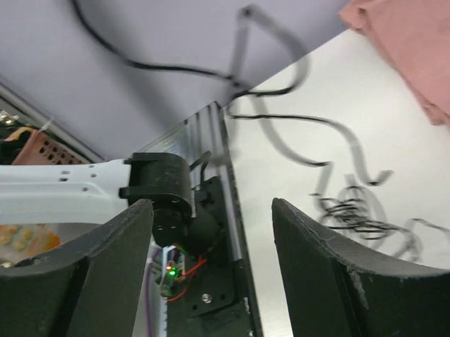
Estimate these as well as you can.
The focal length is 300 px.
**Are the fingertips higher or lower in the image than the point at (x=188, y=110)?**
In the image, the fingertips appear lower than the point at (x=188, y=110).

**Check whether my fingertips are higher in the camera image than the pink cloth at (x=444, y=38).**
No.

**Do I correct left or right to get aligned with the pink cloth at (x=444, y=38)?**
Right, no doubt.

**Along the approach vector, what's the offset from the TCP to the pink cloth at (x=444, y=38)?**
That'd be 0.259 metres.

